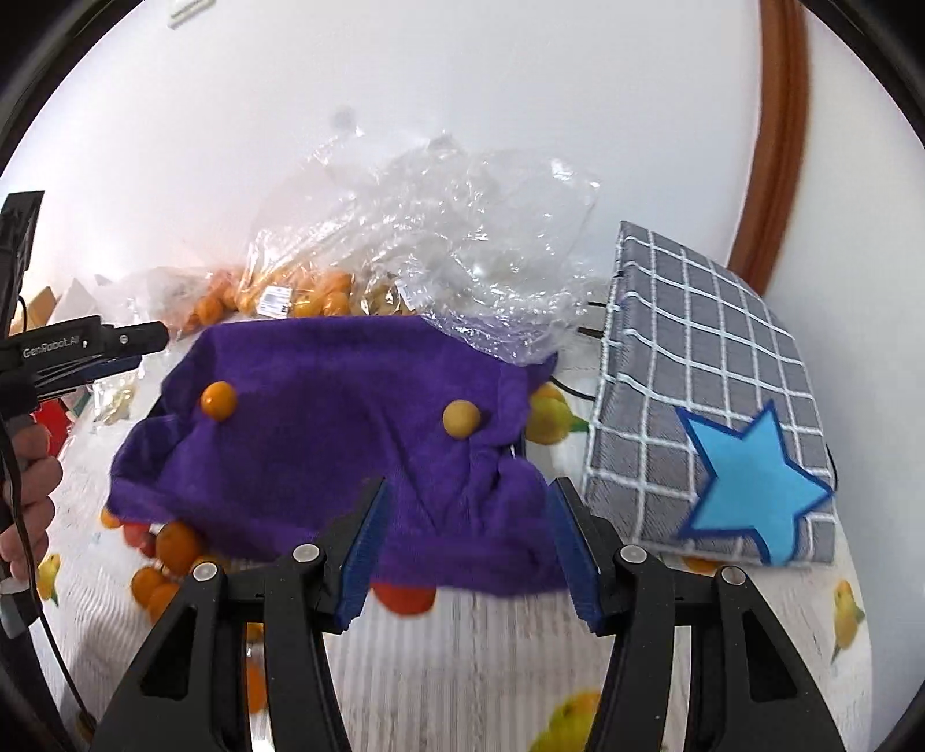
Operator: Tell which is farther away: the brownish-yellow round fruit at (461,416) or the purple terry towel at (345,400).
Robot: The purple terry towel.
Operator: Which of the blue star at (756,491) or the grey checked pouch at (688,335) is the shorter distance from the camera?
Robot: The blue star.
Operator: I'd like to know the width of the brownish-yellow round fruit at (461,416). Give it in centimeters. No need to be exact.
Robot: 3 centimeters.
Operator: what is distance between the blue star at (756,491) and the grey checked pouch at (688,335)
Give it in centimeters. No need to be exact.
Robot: 15 centimeters.
